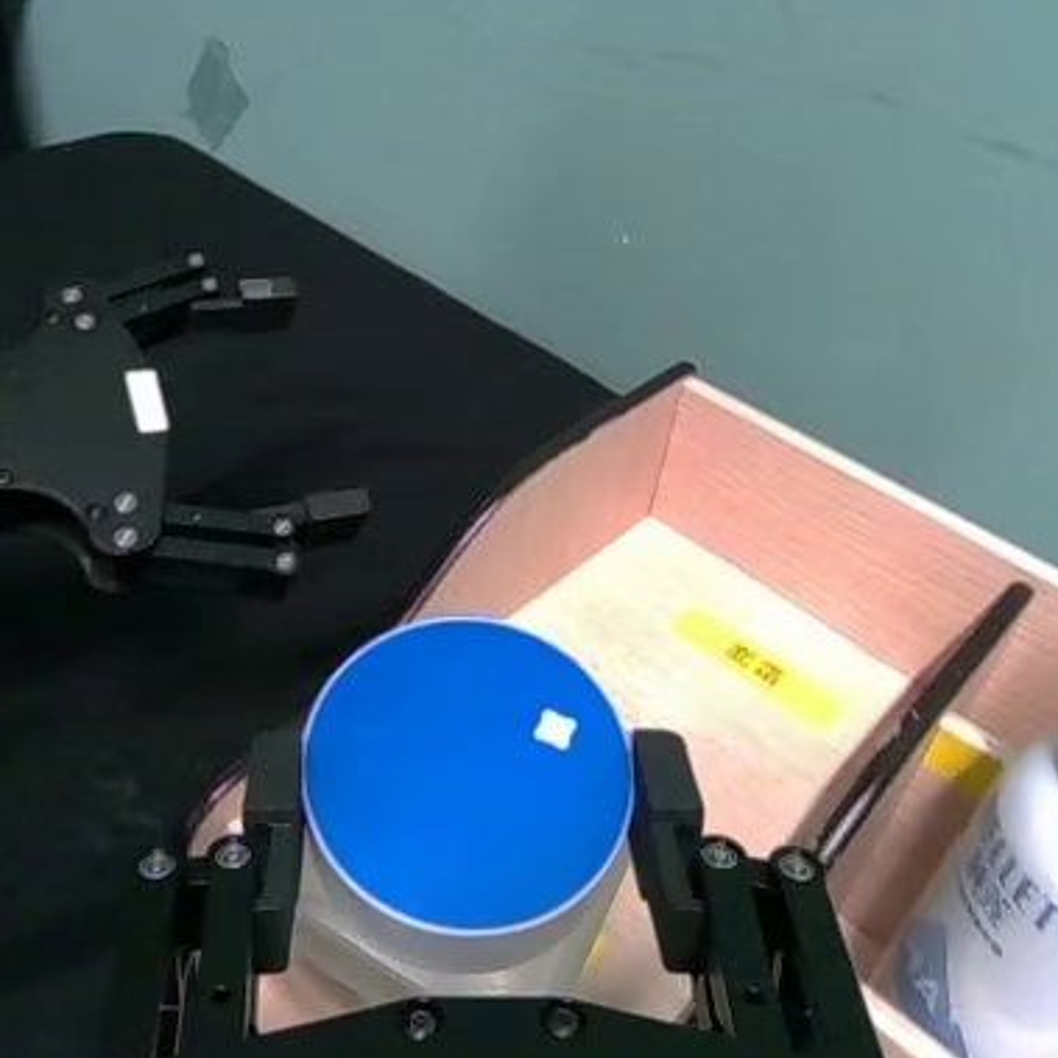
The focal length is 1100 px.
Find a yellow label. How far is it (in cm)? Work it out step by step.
Position in the image: (749, 660)
Endpoints: (678, 615), (836, 716)
Span in pixels = √((836 − 678)² + (716 − 615)²) = 188 px
Actual span ≈ 5.0 cm
Distance = focal length × actual span ÷ span in pixels = 1100 × 5.0 ÷ 188 = 29.3 cm
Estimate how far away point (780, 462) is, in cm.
31.5
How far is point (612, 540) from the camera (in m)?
0.347
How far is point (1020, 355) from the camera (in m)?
0.416
